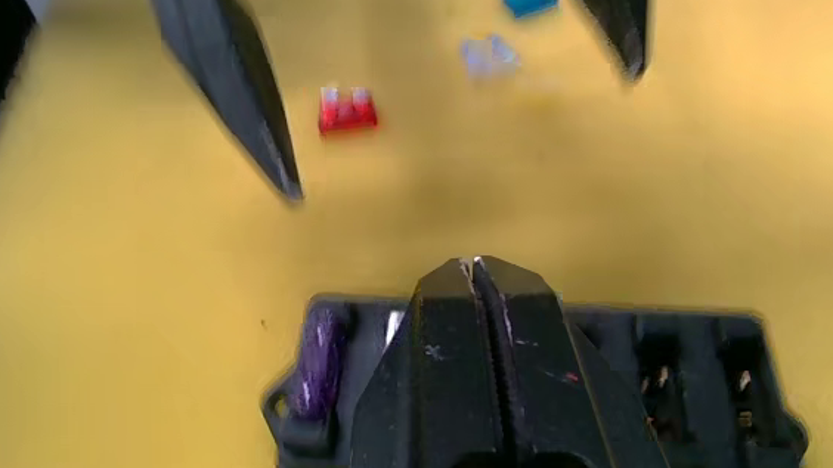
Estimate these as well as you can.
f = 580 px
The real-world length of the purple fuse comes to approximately 0.022 m.
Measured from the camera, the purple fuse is 0.104 m away.
